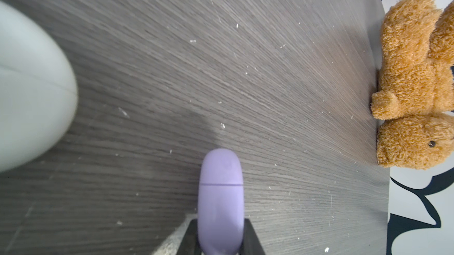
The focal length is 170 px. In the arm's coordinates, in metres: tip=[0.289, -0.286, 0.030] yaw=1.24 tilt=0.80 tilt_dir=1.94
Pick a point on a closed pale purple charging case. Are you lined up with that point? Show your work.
Closed pale purple charging case: at (220, 197)
Spot straight below the gripper: (197, 218)
Gap right in the picture ≈ -0.014 m (as if seen from straight overhead; perspective puts the point's pixel right of the landing spot)
Gap up in the picture ≈ 0.025 m
Picture right, in the arm's axes = (cos(yaw), sin(yaw)) = (cos(1.24), sin(1.24)) = (0.325, 0.946)
Picture up, in the arm's axes = (-sin(yaw), cos(yaw)) = (-0.946, 0.325)
Move = gap right × picture right + gap up × picture up = -0.014 × (0.325, 0.946) + 0.025 × (-0.946, 0.325) = (-0.028, -0.005) m
New position = tip + move = (0.289, -0.286) + (-0.028, -0.005) = (0.261, -0.291) m
Length of the move = √((-0.028)² + (-0.005)²) = 0.028 m
Lined up (within 0.02 m)? 0.028 ≥ 0.02, so no
